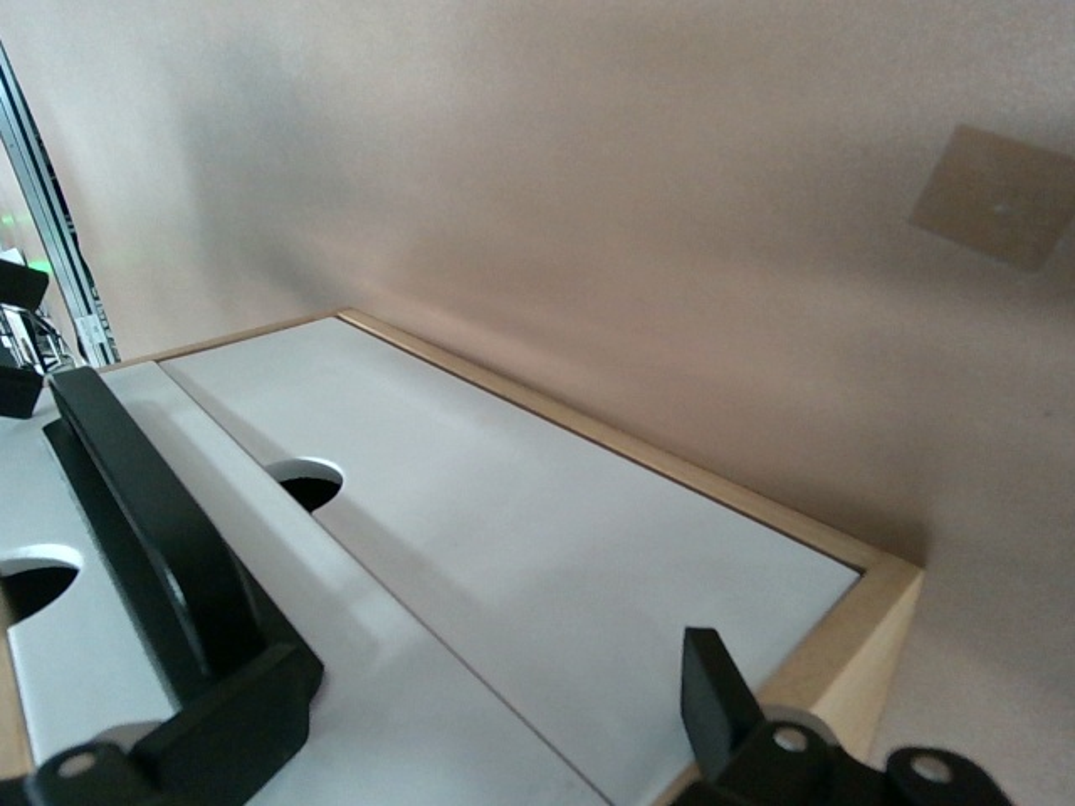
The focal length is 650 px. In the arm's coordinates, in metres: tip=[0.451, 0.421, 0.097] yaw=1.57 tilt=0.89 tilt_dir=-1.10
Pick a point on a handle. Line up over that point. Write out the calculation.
Handle: pixel (143, 538)
Going straight down, the gripper lands at: (498, 642)
Offset right in the picture ≈ -0.061 m
Offset up in the picture ≈ 0.030 m
Picture right, in the arm's axes = (cos(yaw), sin(yaw)) = (cos(1.57), sin(1.57)) = (0.001, 1.000)
Picture up, in the arm's axes = (-sin(yaw), cos(yaw)) = (-1.000, 0.001)
Move = offset right · picture right + offset up · picture up = -0.061 · (0.001, 1.000) + 0.030 · (-1.000, 0.001) = (-0.030, -0.061) m
Target = tip + move = (0.451, 0.421) + (-0.030, -0.061) = (0.421, 0.360) m
Distance to move = √((-0.030)² + (-0.061)²) = 0.068 m
Lined up already (within 0.02 m)? 0.068 ≥ 0.02, so no
